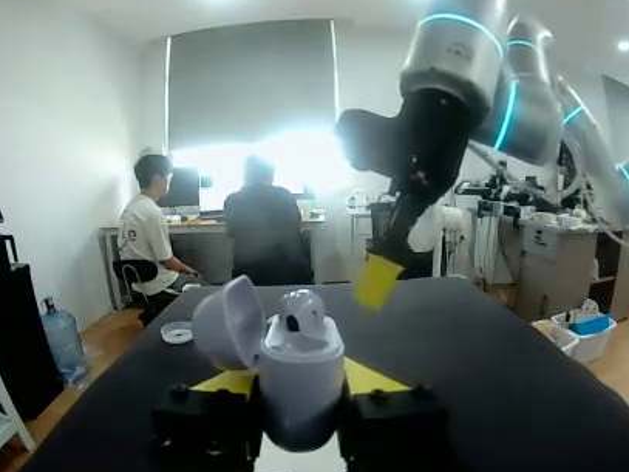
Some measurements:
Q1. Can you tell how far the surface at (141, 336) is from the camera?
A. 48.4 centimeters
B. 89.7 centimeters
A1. A

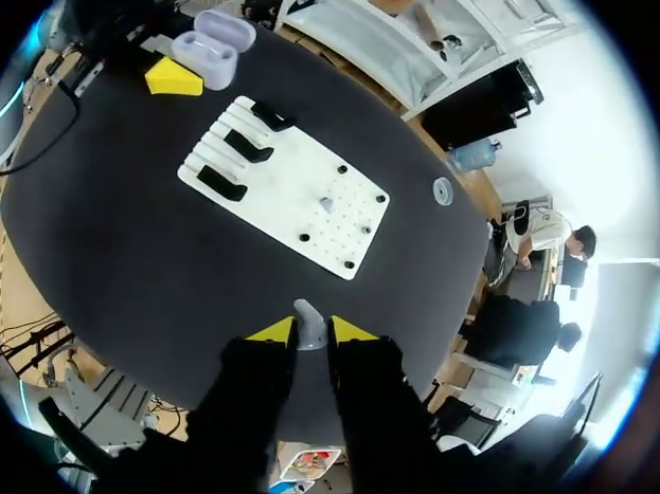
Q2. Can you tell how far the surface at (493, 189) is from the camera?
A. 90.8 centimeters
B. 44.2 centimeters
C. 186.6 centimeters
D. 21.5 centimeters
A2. C

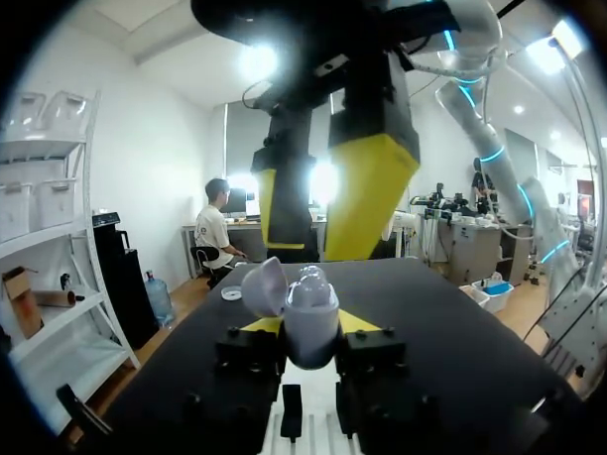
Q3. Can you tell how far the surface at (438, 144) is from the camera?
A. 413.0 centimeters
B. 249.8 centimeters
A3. B

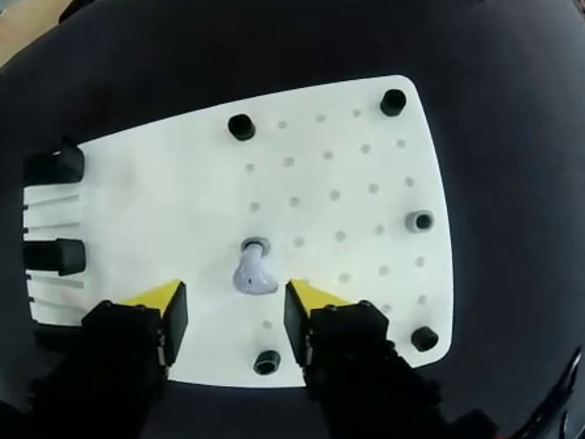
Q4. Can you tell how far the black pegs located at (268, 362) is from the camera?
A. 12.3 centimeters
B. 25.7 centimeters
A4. A

